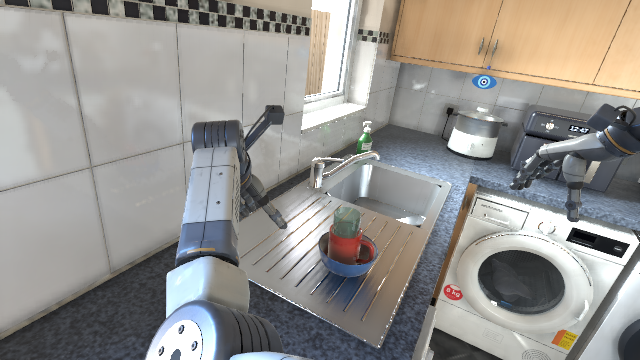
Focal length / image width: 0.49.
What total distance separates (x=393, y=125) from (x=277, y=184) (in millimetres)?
1290

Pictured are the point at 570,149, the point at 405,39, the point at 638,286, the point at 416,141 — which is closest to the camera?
the point at 570,149

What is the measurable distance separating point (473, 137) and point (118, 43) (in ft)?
5.239

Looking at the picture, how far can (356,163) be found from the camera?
1452 millimetres

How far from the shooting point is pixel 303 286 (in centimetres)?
71.9

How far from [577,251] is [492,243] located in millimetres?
315

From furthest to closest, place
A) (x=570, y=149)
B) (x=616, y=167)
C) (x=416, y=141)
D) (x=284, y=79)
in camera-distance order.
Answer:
1. (x=416, y=141)
2. (x=616, y=167)
3. (x=284, y=79)
4. (x=570, y=149)

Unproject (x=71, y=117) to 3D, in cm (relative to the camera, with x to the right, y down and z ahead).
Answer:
(-40.7, -10.2, 53.0)

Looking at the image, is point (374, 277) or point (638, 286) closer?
point (374, 277)

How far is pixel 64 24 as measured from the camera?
1.596ft

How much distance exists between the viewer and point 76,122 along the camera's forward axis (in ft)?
1.767

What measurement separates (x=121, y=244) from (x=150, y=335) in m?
0.214

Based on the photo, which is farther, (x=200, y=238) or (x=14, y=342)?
(x=14, y=342)

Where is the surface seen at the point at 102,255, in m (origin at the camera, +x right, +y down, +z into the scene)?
(-0.437, 0.152, 0.652)

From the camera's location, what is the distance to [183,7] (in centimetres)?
64.5

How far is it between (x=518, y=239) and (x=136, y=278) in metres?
1.458

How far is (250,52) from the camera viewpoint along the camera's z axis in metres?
0.849

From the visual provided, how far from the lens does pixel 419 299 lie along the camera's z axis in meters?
0.730

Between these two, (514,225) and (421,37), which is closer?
(514,225)

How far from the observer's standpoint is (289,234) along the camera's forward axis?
88.9cm

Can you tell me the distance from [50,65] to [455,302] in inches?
72.33

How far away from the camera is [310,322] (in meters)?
0.637

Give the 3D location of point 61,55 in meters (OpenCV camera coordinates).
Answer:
(-0.394, -0.190, 0.493)
